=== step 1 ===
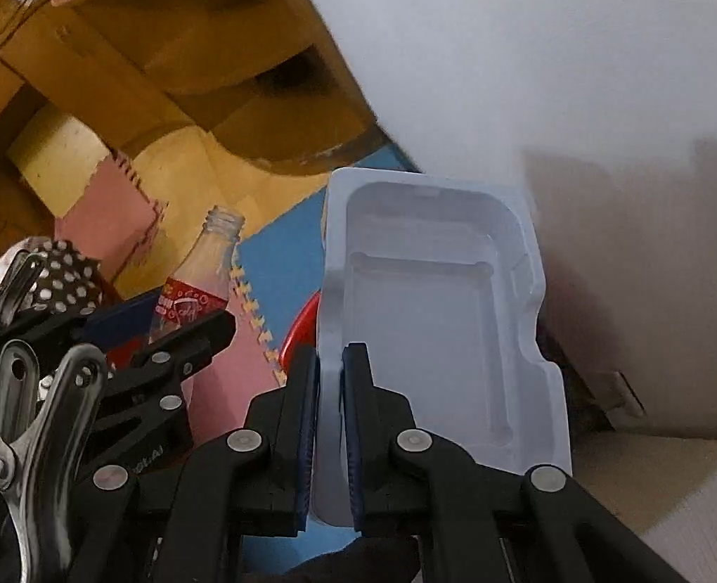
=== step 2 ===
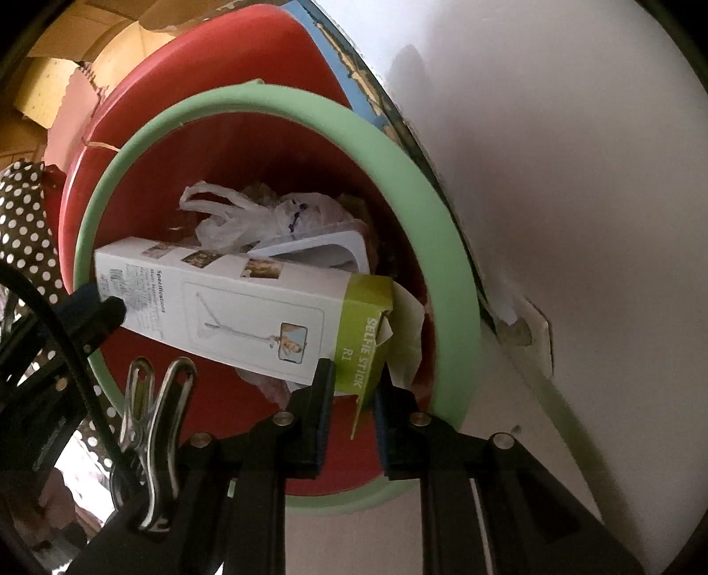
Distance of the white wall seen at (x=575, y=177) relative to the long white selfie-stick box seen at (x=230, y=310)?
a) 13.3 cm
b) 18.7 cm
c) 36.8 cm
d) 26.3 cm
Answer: b)
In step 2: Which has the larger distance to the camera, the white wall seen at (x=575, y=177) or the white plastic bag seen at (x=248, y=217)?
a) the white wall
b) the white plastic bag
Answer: b)
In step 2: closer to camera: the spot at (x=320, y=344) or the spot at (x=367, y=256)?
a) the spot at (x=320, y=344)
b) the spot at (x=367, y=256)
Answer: a)
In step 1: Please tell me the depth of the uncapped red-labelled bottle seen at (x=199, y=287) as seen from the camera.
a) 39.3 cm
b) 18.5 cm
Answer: b)
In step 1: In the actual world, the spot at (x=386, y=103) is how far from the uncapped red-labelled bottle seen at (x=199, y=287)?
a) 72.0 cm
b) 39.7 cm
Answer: a)
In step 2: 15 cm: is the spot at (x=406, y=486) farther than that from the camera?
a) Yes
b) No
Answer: b)
